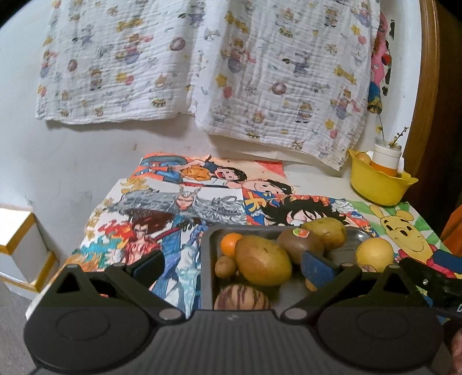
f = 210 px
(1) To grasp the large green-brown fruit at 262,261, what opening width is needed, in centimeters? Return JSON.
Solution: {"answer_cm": 6.4}
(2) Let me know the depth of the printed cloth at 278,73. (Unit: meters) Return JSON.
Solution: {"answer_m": 0.441}
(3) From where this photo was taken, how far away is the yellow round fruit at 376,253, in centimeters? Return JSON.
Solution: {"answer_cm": 24.5}
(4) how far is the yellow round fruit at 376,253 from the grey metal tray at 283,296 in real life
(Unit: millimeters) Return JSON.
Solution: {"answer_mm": 148}
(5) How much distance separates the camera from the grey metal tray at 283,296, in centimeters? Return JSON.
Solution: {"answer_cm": 23.0}
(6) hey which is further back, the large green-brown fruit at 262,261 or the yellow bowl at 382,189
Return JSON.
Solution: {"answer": "yellow bowl"}
